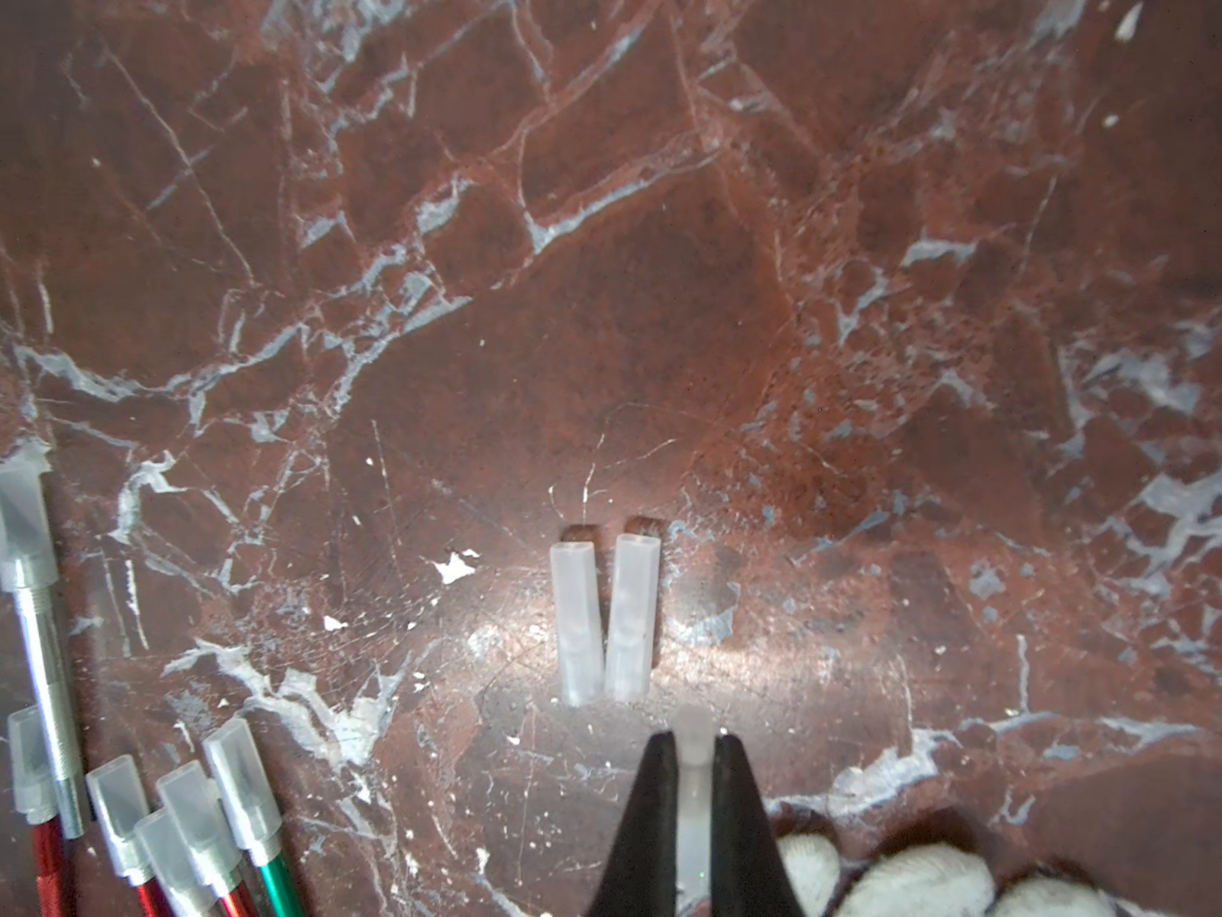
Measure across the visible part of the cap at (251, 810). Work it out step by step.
Physical size ≈ 5.1 cm
Edges: (223, 726), (269, 861)
Apparent size = sqrt((269 - 223)^2 + (861 - 726)^2) = 143 px
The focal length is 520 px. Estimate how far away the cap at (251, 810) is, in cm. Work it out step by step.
Distance = focal length * physical size / apparent size = 520 * 5.1 / 143 = 18.5 cm
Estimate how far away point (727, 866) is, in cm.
6.6
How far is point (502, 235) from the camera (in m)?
0.130
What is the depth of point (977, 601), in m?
0.128
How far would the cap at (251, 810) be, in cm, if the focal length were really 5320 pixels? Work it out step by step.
Distance = focal length * physical size / apparent size = 5320 * 5.1 / 143 = 189.7 cm
